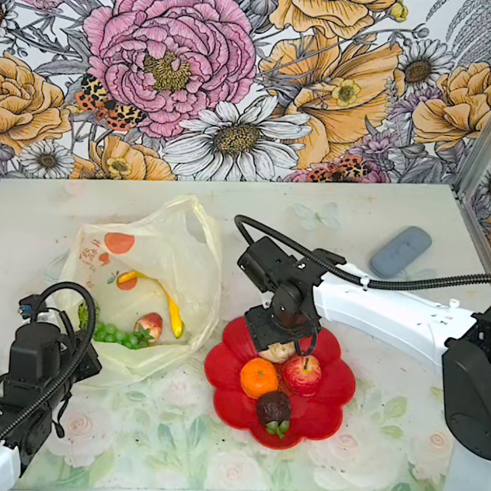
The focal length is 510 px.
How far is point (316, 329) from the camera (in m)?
0.813
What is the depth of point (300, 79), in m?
1.062
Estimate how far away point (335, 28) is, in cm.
97.4
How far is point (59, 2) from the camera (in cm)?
93.5
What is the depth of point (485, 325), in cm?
52.2
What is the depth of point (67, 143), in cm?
117.7
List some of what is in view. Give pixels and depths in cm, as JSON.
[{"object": "grey-blue oval case", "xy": [391, 258], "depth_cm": 106.9}]
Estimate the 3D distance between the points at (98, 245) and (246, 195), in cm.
41.5
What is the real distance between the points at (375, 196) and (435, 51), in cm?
35.2
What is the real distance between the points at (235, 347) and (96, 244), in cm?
32.8
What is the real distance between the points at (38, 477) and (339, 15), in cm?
96.0
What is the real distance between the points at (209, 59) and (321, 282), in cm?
58.5
